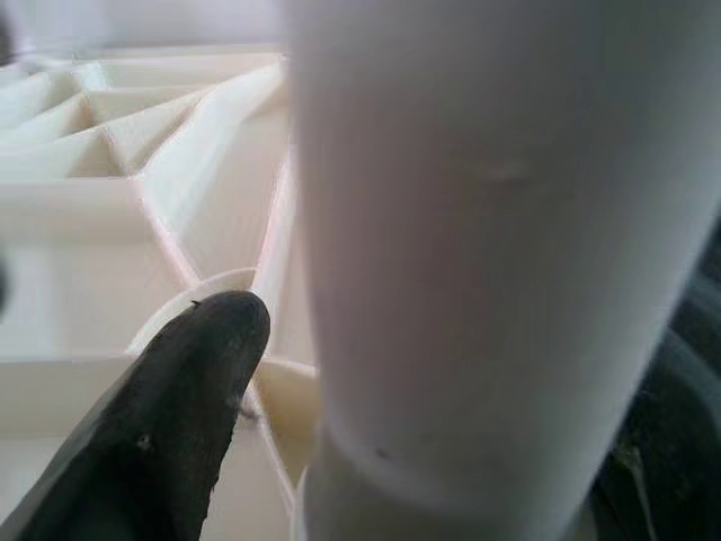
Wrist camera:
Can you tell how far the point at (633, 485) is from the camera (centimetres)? 7.2 cm.
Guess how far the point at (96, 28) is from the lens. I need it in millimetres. The camera is 434 mm from the point at (96, 28).
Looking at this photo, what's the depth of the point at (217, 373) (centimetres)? Roughly 7.4 cm from the viewpoint.
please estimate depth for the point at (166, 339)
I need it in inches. Roughly 2.9 in.
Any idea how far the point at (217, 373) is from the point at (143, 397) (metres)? 0.014 m
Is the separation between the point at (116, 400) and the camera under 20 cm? yes
